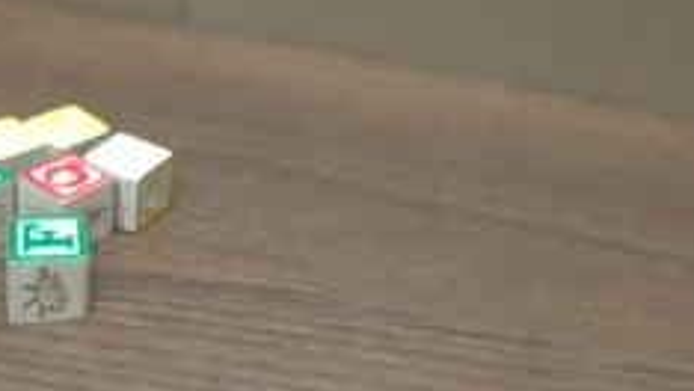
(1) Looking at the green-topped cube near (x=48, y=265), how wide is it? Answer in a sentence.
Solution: That'd be about 3.0 cm.
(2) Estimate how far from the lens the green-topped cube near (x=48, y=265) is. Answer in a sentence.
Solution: It's about 37.0 cm away.
